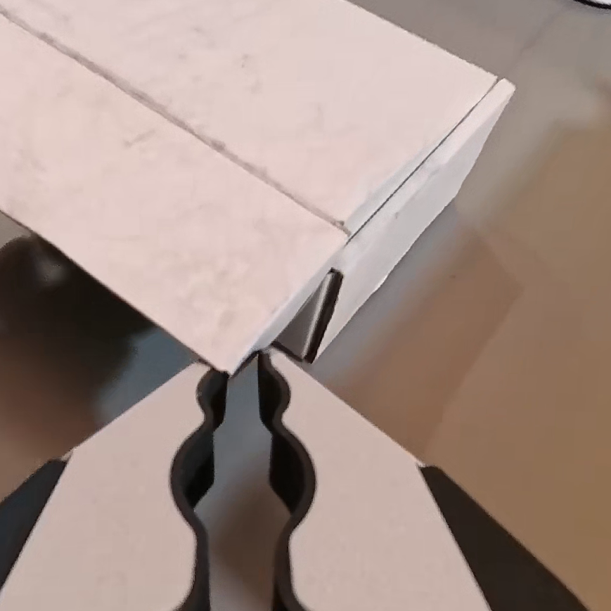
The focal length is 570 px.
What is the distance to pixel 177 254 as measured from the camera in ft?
0.455

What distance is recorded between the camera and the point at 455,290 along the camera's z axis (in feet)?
0.762

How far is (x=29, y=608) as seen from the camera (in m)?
0.061

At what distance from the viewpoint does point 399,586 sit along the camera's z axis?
0.070 meters

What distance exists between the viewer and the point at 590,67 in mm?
318

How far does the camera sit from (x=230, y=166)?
156mm

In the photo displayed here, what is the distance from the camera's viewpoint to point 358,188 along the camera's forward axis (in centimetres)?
15.9

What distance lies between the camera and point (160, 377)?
19.3 centimetres
